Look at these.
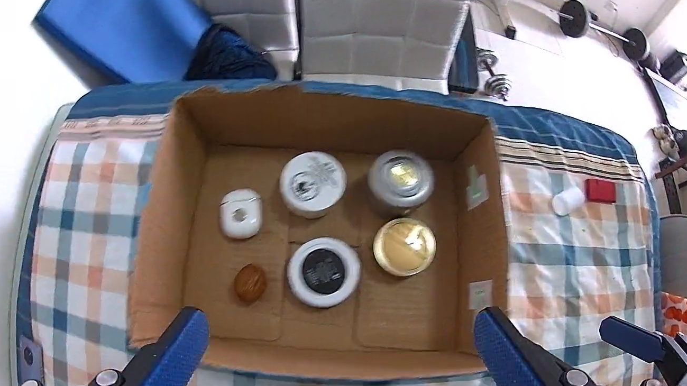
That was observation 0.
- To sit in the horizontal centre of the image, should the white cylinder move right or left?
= left
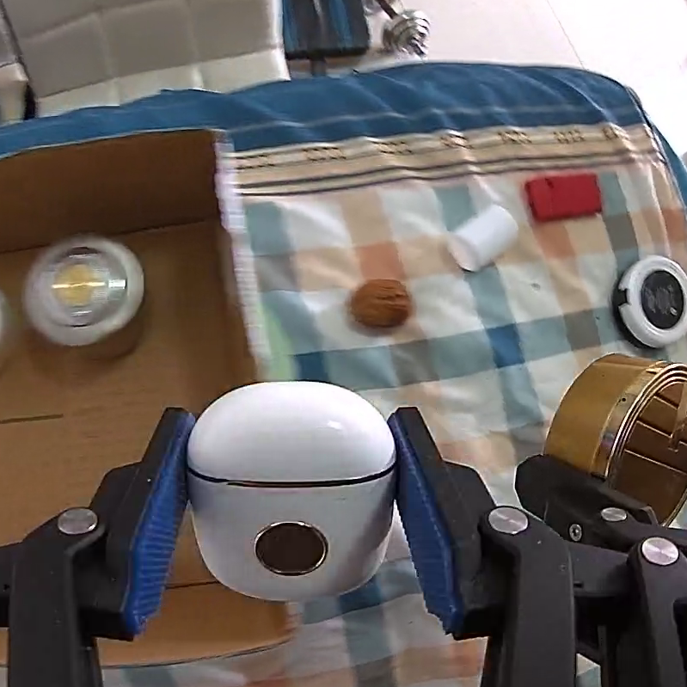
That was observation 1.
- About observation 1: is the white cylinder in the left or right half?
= right
